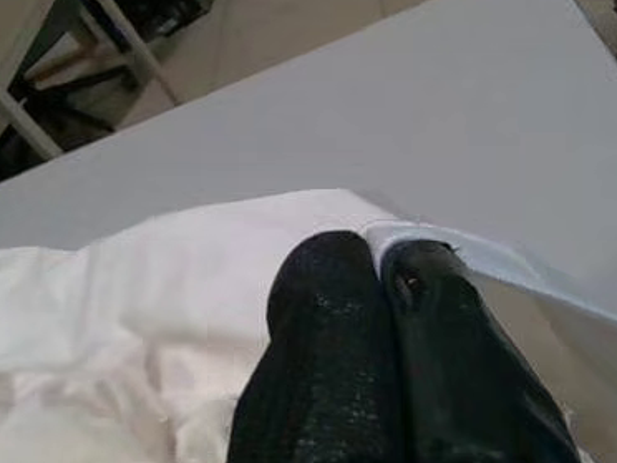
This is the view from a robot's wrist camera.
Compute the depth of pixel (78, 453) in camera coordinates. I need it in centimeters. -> Close to 23.4 cm.
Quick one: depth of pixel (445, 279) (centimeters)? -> 7.9 cm, roughly.
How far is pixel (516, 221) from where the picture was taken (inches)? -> 10.8 in.
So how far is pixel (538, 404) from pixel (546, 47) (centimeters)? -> I get 31.5 cm.
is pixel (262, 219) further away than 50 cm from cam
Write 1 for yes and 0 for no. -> 0
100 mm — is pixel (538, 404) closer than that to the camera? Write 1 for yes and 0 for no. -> 1
